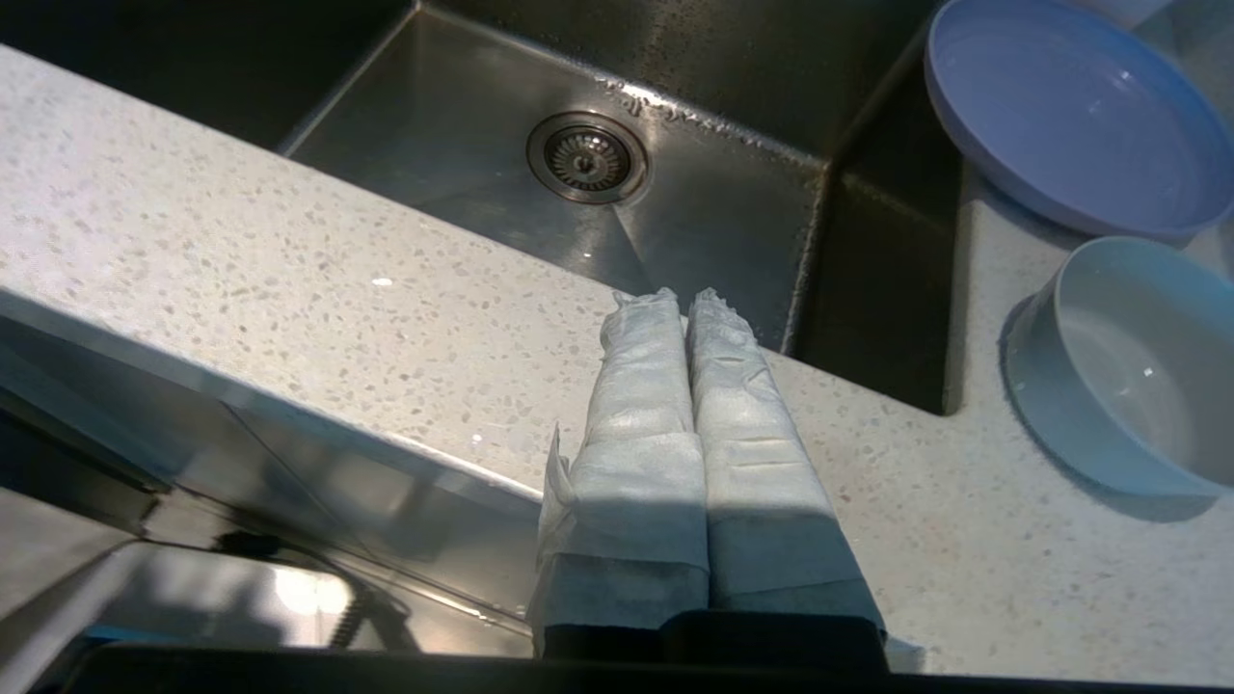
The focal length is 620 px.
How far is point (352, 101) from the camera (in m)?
0.590
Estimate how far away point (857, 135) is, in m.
0.614
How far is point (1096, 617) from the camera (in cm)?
24.3
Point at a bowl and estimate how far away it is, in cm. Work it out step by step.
Position in the image: (1120, 338)
Endpoints: (1118, 237), (1118, 490)
Apparent span = 490 − 237 = 253 px
Real span ≈ 11.6 cm
Depth = focal length × real span ÷ apparent span = 620 × 11.6 ÷ 253 = 28.4 cm
